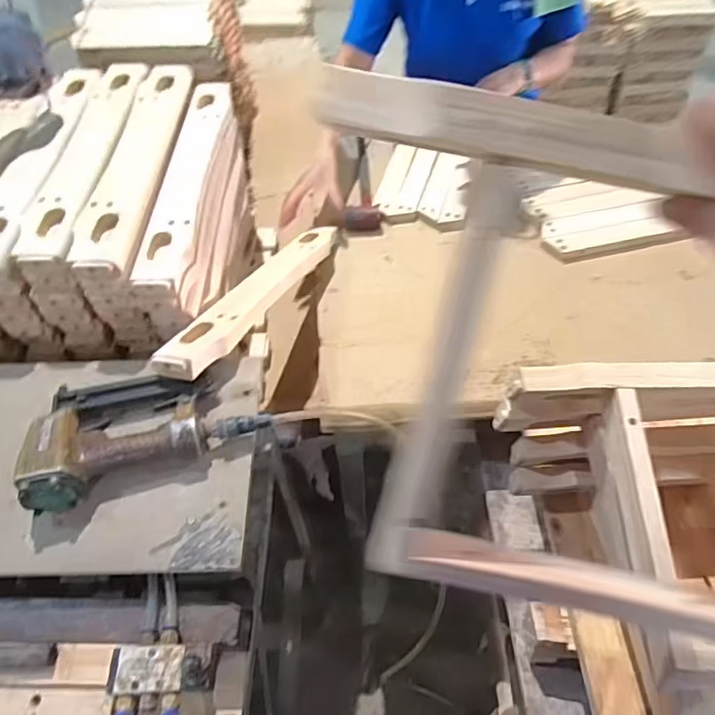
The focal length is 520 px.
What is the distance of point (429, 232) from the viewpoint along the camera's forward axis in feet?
3.337

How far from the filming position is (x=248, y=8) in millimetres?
2272

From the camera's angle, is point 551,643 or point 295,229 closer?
point 551,643

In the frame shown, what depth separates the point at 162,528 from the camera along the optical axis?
1.905ft

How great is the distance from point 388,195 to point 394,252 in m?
0.153

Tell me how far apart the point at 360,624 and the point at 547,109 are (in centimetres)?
133.2

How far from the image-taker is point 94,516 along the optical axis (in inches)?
23.09

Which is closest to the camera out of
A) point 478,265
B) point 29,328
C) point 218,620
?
point 218,620

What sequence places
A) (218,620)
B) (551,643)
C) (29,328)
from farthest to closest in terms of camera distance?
1. (29,328)
2. (551,643)
3. (218,620)

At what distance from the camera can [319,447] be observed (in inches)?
40.44

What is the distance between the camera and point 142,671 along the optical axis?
511 millimetres

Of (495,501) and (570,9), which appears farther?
(570,9)

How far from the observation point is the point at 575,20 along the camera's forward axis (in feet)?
3.423

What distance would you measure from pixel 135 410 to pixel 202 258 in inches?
9.39

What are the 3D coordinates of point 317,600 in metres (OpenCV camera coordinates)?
(-0.100, 0.612, 1.318)

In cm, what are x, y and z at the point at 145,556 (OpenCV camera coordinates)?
(-23.0, 21.7, 56.6)

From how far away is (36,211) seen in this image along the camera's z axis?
697 millimetres

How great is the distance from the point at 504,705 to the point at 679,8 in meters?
2.138

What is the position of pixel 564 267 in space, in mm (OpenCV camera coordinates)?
(378, -163, 965)

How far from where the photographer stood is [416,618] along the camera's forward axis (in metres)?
1.301

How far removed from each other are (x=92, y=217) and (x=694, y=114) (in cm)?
66.8

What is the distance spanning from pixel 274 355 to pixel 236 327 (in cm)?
29.7

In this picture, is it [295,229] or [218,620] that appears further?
[295,229]
